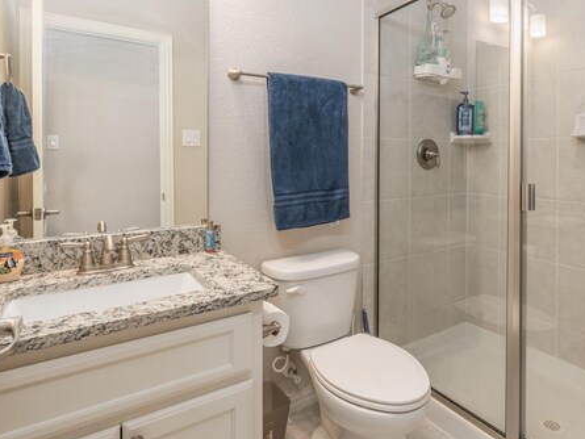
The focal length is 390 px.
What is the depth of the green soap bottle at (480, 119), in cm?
179.6
